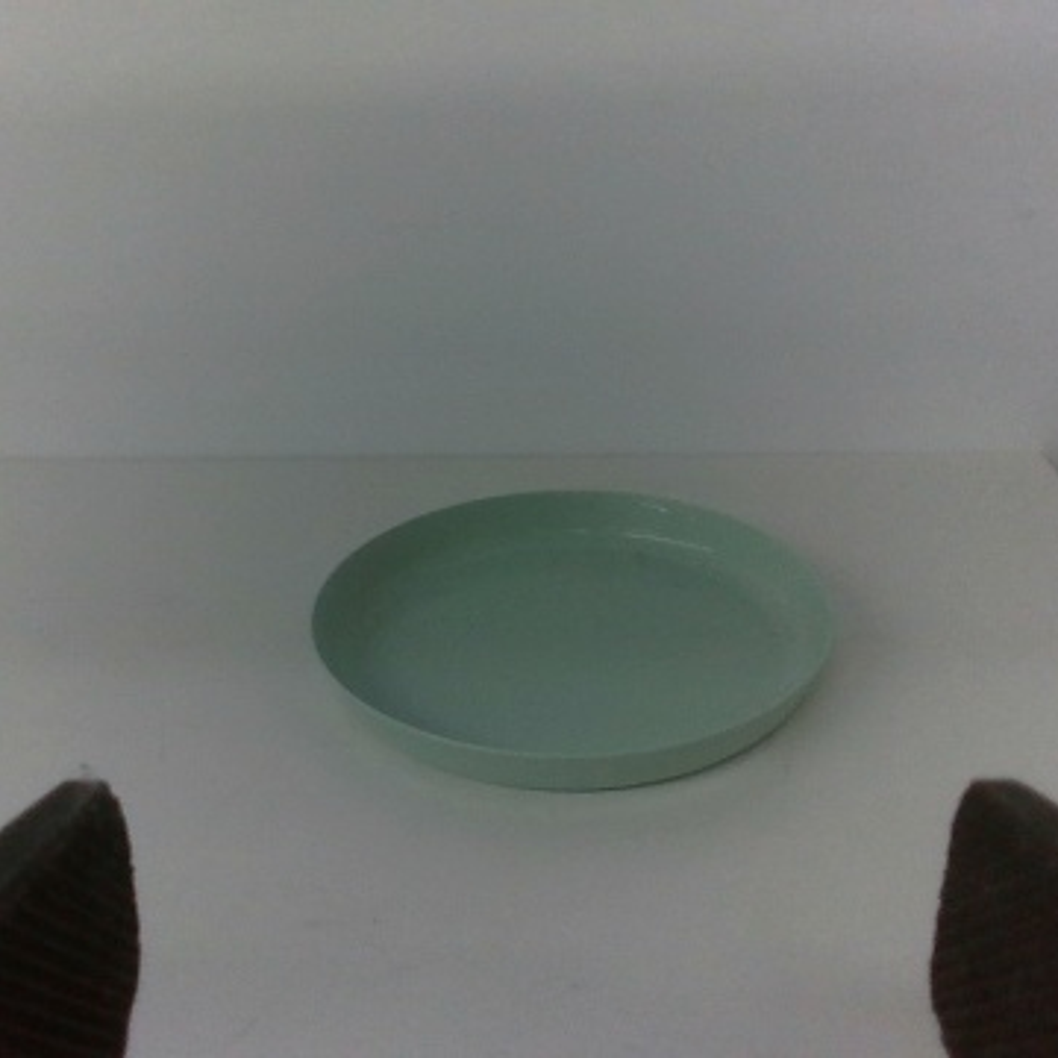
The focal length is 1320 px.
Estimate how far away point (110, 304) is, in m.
0.631
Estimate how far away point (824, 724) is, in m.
0.442
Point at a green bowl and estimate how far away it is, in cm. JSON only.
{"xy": [574, 636], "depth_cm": 49.4}
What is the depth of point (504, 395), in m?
0.638
